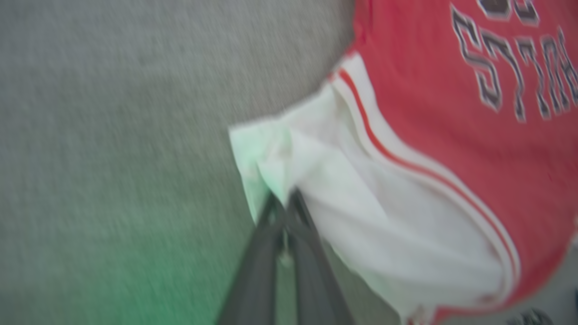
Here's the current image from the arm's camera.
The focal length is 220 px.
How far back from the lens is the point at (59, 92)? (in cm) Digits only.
8
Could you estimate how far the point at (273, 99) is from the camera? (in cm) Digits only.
10
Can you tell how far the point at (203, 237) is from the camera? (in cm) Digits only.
9
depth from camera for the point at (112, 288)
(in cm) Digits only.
8
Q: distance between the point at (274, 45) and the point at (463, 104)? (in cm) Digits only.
12
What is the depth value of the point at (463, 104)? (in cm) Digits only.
14
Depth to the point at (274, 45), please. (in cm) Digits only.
10
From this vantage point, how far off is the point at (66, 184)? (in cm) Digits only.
8
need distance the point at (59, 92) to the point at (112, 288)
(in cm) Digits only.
8
